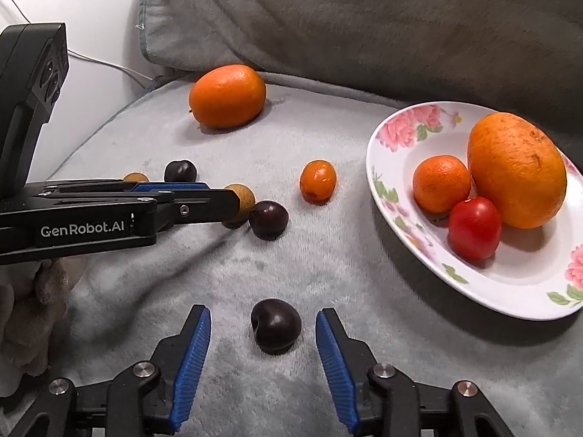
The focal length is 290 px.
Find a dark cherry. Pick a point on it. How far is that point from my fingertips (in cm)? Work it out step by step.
Where the fingertips would meet: at (263, 320), depth ≈ 12.9 cm
Dark cherry: at (277, 324), depth ≈ 12.7 cm
Ahead = object depth − fingertip depth = 12.7 − 12.9 = -0.2 cm
Right of the fingertips ≈ 0.6 cm
Down from the fingertips ≈ 0.1 cm
Distance = √(ahead² + right² + down²) = √((-0.2)² + 0.6² + 0.1²) = 0.6 cm
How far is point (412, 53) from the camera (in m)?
0.19
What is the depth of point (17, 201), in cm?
8.7
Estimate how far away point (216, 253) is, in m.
0.18
